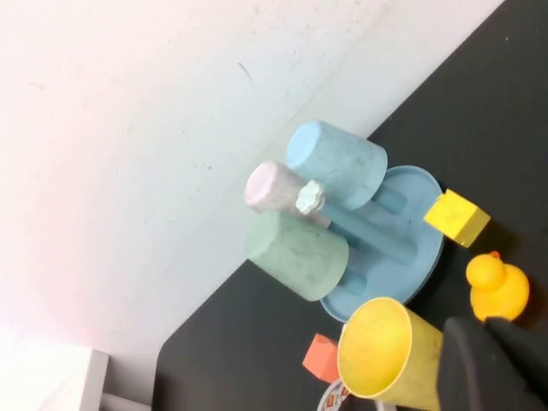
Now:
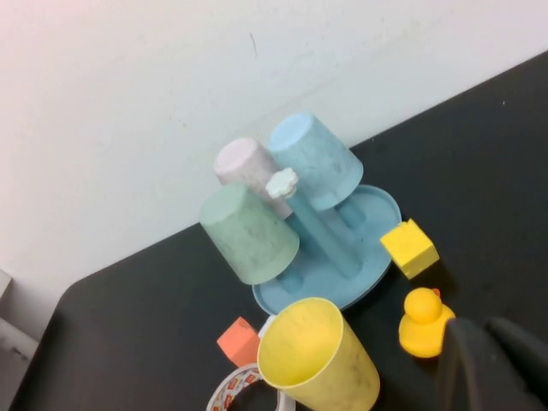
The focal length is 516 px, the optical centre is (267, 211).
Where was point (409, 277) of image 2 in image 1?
[467, 246]
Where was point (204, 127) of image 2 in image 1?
[227, 163]
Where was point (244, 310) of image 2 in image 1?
[319, 325]
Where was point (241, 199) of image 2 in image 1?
[277, 224]
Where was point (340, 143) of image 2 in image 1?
[355, 137]
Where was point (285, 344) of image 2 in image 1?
[363, 351]
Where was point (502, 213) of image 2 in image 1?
[538, 152]
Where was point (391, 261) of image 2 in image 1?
[443, 236]
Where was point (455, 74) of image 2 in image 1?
[450, 27]
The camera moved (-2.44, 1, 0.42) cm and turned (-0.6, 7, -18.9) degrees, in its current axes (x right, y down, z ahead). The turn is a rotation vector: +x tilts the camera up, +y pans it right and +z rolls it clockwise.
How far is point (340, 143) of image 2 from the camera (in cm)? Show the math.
In image 1: (355, 137)
Lens distortion: small
Corrected for the turn = (355, 137) rotated by (0.6, -7, 18.9) degrees = (312, 155)
Disparity in x = 312 − 340 = -28 px
Pixels from centre = 312 − 267 = 45 px
Depth = (focal length × move right − pixels from centre × move ahead) ÷ disparity = (516 × (-2.44) − 45 × 0.42) ÷ (-28) = (-1259.04 − 18.9) ÷ (-28) = -1277.94 ÷ (-28) = 45.6 cm
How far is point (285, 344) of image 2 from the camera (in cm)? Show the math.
In image 1: (363, 351)
Lens distortion: small
Corrected for the turn = (363, 351) rotated by (0.6, -7, 18.9) degrees = (251, 357)
Disparity in x = 251 − 285 = -34 px
Pixels from centre = 251 − 267 = -16 px
Depth = (focal length × move right − pixels from centre × move ahead) ÷ disparity = (516 × (-2.44) − (-16) × 0.42) ÷ (-34) = (-1259.04 − (-6.72)) ÷ (-34) = -1252.32 ÷ (-34) = 36.8 cm
